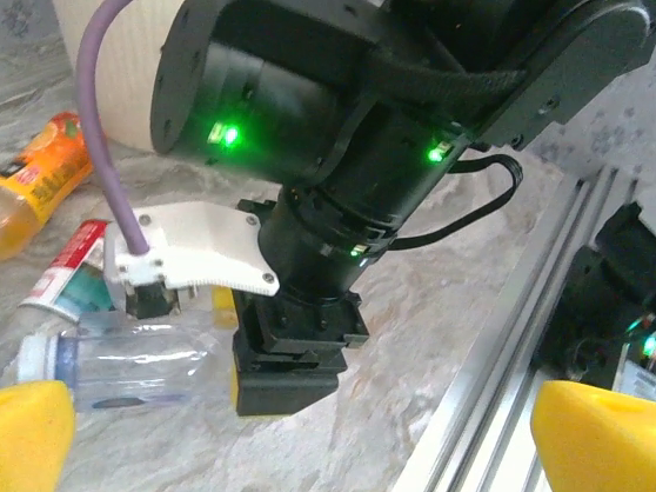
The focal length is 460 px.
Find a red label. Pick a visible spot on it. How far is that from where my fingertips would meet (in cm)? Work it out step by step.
Where the fingertips would meet: pixel (301, 407), depth ≈ 9.3 cm
Red label: pixel (92, 230), depth ≈ 37.5 cm
Forward = object depth - fingertip depth = 37.5 - 9.3 = 28.2 cm
Right of the fingertips ≈ -16.7 cm
Down from the fingertips ≈ -3.8 cm
Straight-line distance = sqrt(forward^2 + right^2 + down^2) = sqrt(28.2^2 + (-16.7)^2 + (-3.8)^2) = 33.0 cm
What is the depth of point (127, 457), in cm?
32.7
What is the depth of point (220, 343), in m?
0.27
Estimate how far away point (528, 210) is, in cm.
58.6
